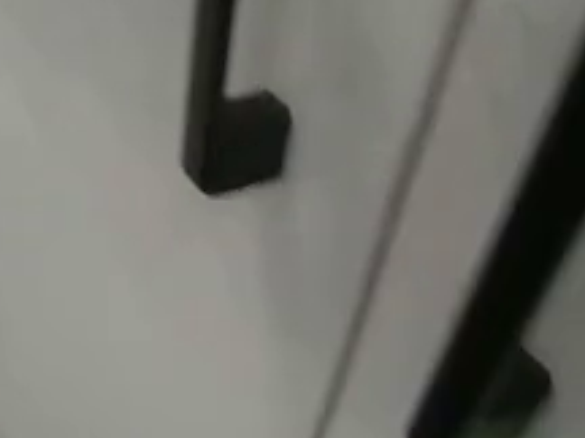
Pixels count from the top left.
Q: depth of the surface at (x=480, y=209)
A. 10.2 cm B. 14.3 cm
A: B
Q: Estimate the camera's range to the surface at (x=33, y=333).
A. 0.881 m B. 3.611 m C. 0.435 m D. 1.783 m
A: C
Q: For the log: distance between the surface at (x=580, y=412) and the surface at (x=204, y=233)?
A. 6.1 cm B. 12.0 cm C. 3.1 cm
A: B
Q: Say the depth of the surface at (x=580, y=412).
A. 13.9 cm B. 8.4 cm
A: A
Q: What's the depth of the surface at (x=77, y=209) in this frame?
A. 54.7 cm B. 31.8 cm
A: B
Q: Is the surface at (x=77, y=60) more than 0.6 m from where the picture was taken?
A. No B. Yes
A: A
